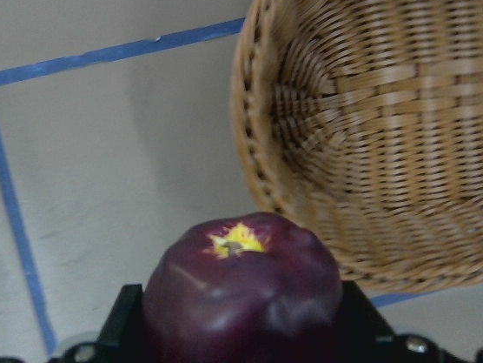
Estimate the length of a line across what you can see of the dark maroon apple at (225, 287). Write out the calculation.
Actual size ~ 6.5 cm
Edge pixels: (146, 287), (341, 287)
Apparent size = 341 - 146 = 195 px
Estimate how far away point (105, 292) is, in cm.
30.5
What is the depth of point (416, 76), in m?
0.30
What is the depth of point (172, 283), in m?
0.12
